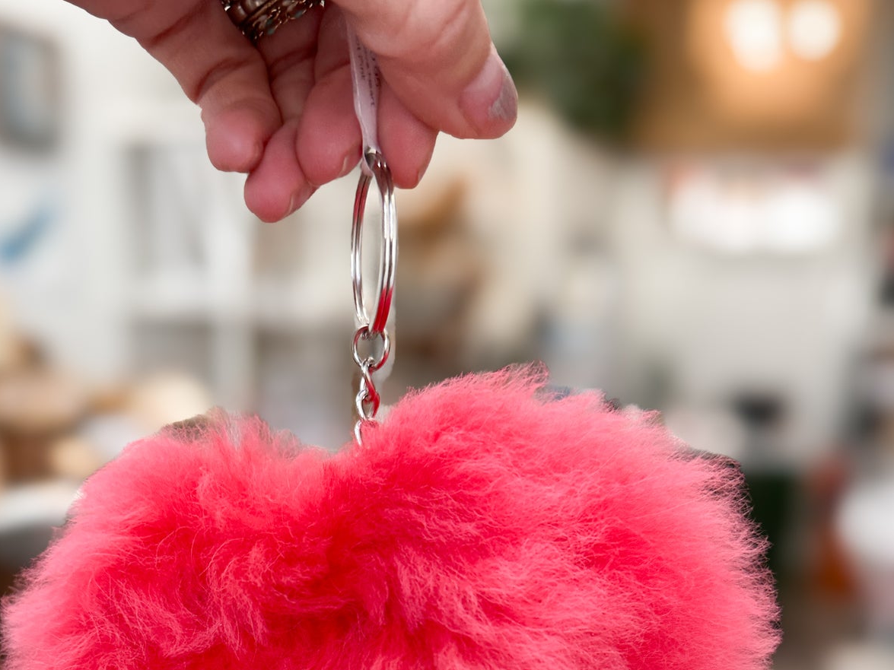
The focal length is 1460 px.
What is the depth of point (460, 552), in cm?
23.0
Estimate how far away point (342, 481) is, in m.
0.233
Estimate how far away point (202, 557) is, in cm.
23.3
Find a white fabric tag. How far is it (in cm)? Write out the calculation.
Position in the image: (365, 90)
Edge pixels: (347, 22), (366, 168)
Size in pixels = sqrt((366 - 347)^2 + (168 - 22)^2) = 147 px
True size: about 2.5 cm
Distance = focal length * true size / size in pixels = 1460 * 2.5 / 147 = 24.8 cm
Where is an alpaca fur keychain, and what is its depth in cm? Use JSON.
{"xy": [388, 668], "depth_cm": 22.7}
